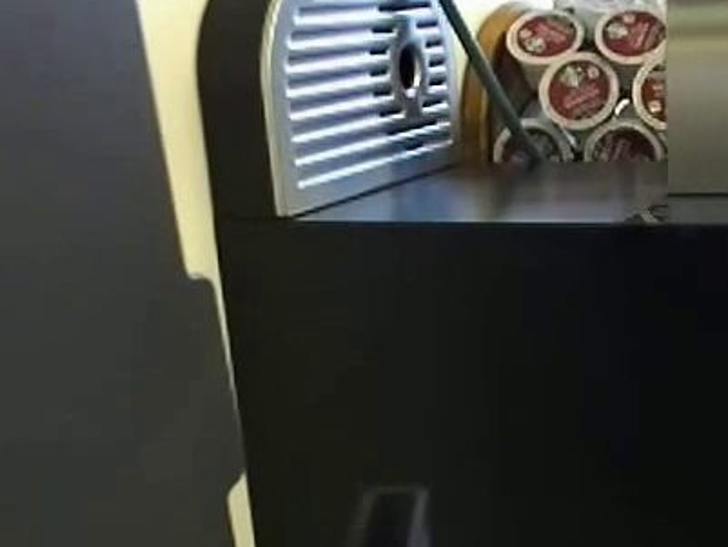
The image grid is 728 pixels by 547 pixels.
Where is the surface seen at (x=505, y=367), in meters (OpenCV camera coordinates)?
(0.065, 0.043, 0.604)

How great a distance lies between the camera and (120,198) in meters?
0.26

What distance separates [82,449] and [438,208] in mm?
404

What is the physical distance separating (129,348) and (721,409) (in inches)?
14.07

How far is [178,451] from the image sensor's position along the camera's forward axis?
27.7cm

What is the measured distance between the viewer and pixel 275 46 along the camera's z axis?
63.7 centimetres

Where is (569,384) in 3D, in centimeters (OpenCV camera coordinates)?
(9.2, 5.0, 59.0)

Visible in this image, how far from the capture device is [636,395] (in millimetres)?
576

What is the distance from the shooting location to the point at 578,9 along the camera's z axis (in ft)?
2.83

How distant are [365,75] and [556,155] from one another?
182mm

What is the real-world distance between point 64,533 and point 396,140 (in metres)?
0.51

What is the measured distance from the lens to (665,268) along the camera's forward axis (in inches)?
21.89

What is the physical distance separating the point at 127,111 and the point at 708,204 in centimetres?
37.9

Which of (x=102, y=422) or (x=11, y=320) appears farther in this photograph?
(x=102, y=422)

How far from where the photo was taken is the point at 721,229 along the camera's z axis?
541mm

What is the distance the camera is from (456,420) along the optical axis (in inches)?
24.55

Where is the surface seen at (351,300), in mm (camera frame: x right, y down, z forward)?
(-5, 14, 636)

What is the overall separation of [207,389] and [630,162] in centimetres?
50.3

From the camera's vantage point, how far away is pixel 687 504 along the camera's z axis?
57.4 centimetres
